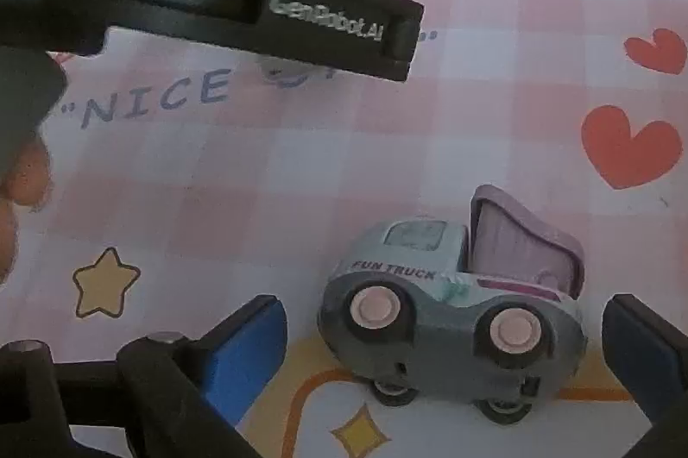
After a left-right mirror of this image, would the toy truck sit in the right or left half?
left
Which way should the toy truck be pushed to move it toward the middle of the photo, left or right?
left
